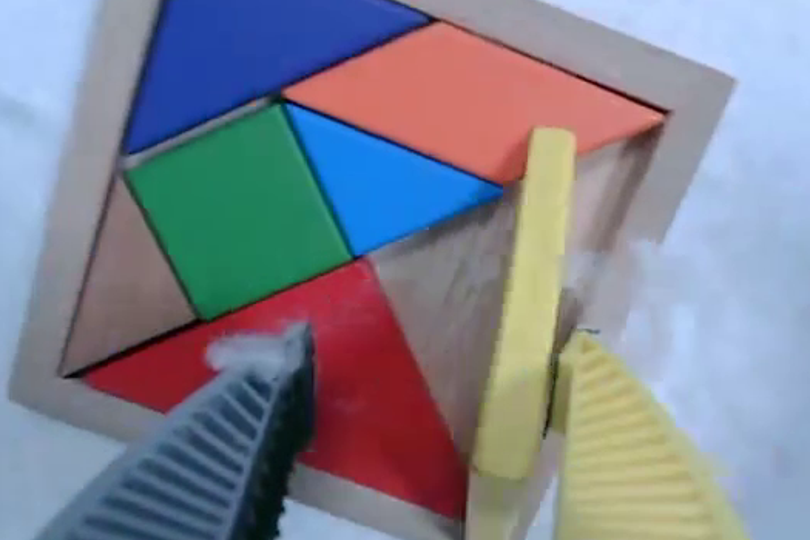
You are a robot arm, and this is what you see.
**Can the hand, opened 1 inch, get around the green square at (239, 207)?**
Nope.

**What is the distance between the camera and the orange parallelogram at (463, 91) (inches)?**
Approx. 5.6 inches.

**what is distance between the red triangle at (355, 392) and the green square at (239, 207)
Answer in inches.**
Approx. 2.0 inches.

